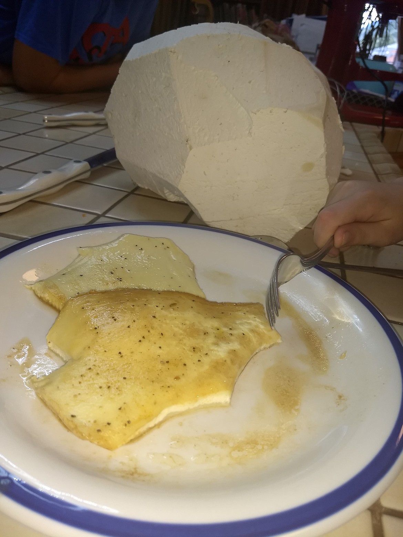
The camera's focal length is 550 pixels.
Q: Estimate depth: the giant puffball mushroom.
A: I'd estimate 41.8 centimetres.
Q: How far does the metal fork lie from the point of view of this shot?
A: The depth is 38.6 centimetres.
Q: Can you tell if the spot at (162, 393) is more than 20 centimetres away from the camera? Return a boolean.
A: True
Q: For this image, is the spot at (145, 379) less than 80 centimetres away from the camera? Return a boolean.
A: True
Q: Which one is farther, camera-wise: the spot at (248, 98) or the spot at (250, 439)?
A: The spot at (248, 98), by depth.
